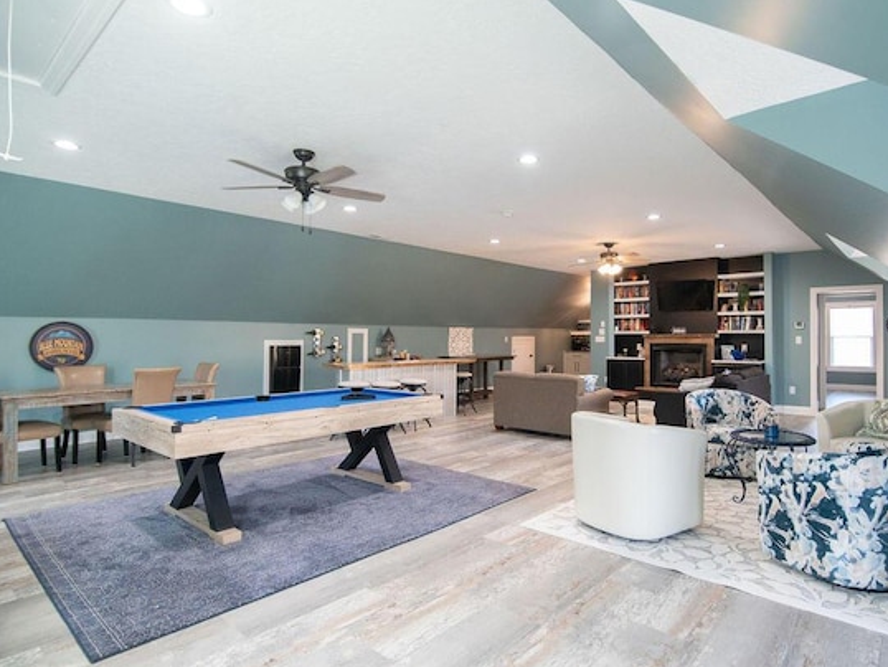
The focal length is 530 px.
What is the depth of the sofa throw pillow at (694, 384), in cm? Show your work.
Edges: (679, 387), (714, 381)
Real size ≈ 41.3 cm
Size in the image = sqrt((714 - 679)^2 + (387 - 381)^2) = 36 px
Distance from the camera = focal length * real size / size in the image = 530 * 41.3 / 36 = 608.0 cm
